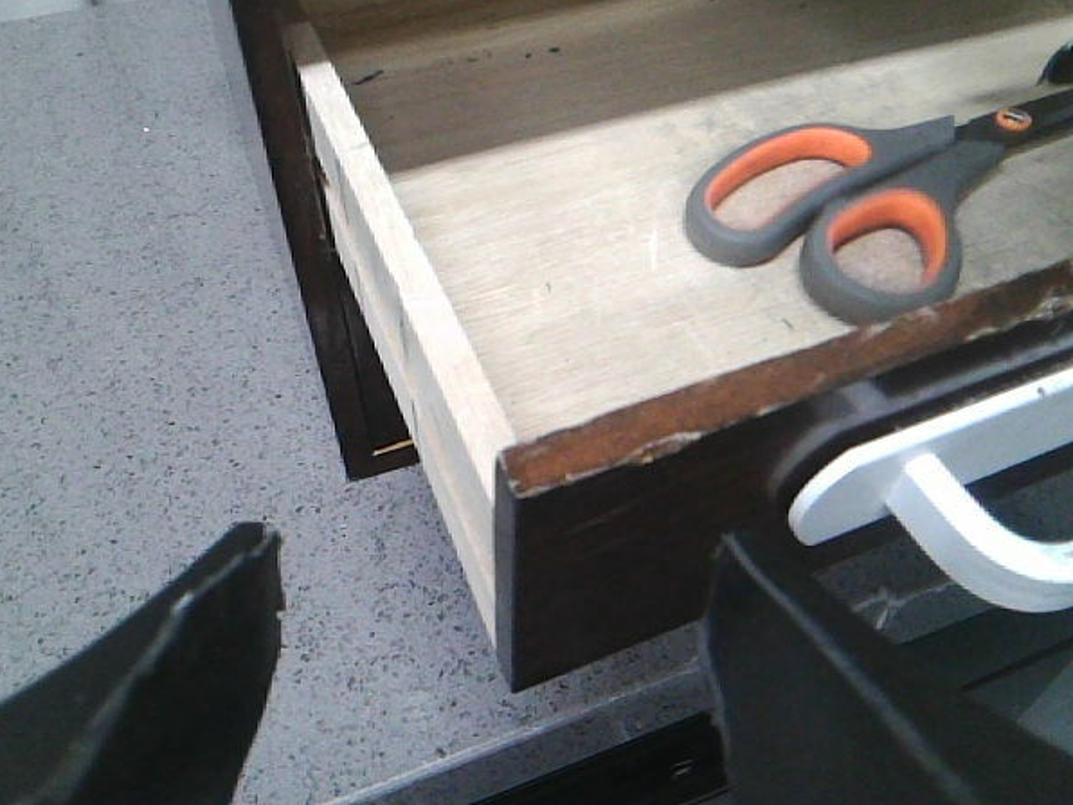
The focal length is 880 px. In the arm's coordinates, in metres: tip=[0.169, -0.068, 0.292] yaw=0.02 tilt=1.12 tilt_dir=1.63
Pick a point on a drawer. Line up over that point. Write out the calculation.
Drawer: at (578, 479)
Spot straight below the gripper: below the picture
Error right in the picture ~ 0.011 m
Error up in the picture ~ 0.021 m
Picture right, in the arm's axes = (cos(yaw), sin(yaw)) = (cos(0.02), sin(0.02)) = (1.000, 0.020)
Picture up, in the arm's axes = (-sin(yaw), cos(yaw)) = (-0.020, 1.000)
Move = error right * picture right + error up * picture up = 0.011 * (1.000, 0.020) + 0.021 * (-0.020, 1.000) = (0.011, 0.021) m
Target = tip + move = (0.169, -0.068) + (0.011, 0.021) = (0.180, -0.047) m
Distance to move = sqrt(0.011**2 + 0.021**2) = 0.024 m
Lined up before the move (within 0.02 m)? 0.024 >= 0.02, so no
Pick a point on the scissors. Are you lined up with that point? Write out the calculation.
Scissors: at (906, 179)
Spot straight below the gripper: below the picture
Error right in the picture ~ 0.122 m
Error up in the picture ~ 0.171 m
Picture right, in the arm's axes = (cos(yaw), sin(yaw)) = (cos(0.02), sin(0.02)) = (1.000, 0.020)
Picture up, in the arm's axes = (-sin(yaw), cos(yaw)) = (-0.020, 1.000)
Move = error right * picture right + error up * picture up = 0.122 * (1.000, 0.020) + 0.171 * (-0.020, 1.000) = (0.119, 0.173) m
Target = tip + move = (0.169, -0.068) + (0.119, 0.173) = (0.288, 0.105) m
Distance to move = sqrt(0.119**2 + 0.173**2) = 0.210 m
Lined up (within 0.02 m)? 0.210 >= 0.02, so no
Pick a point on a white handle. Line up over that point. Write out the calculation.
White handle: at (902, 476)
Spot straight below the gripper: below the picture
Error right in the picture ~ 0.073 m
Error up in the picture ~ 0.040 m
Picture right, in the arm's axes = (cos(yaw), sin(yaw)) = (cos(0.02), sin(0.02)) = (1.000, 0.020)
Picture up, in the arm's axes = (-sin(yaw), cos(yaw)) = (-0.020, 1.000)
Move = error right * picture right + error up * picture up = 0.073 * (1.000, 0.020) + 0.040 * (-0.020, 1.000) = (0.072, 0.041) m
Target = tip + move = (0.169, -0.068) + (0.072, 0.041) = (0.241, -0.027) m
Distance to move = sqrt(0.072**2 + 0.041**2) = 0.083 m
Lined up before the move (within 0.02 m)? 0.083 >= 0.02, so no
